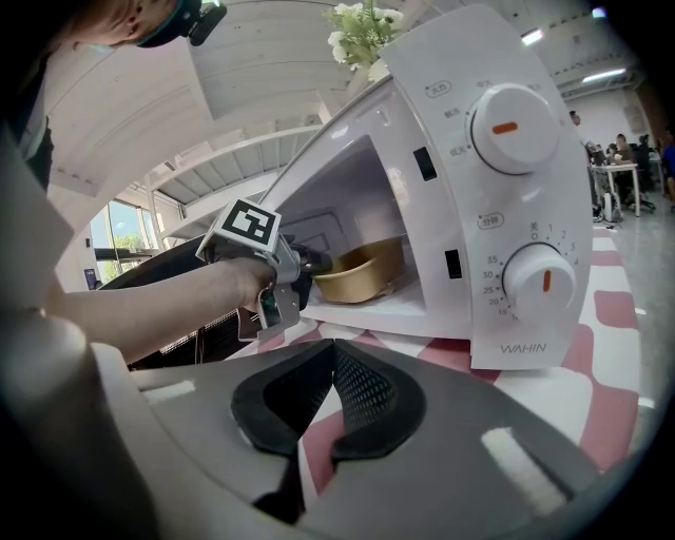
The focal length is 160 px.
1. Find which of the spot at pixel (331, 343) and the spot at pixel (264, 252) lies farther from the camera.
the spot at pixel (264, 252)
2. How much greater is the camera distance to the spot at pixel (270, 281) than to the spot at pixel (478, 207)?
roughly 12.0 centimetres
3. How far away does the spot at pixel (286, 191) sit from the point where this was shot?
roughly 19.6 centimetres
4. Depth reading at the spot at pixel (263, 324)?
roughly 16.1 centimetres
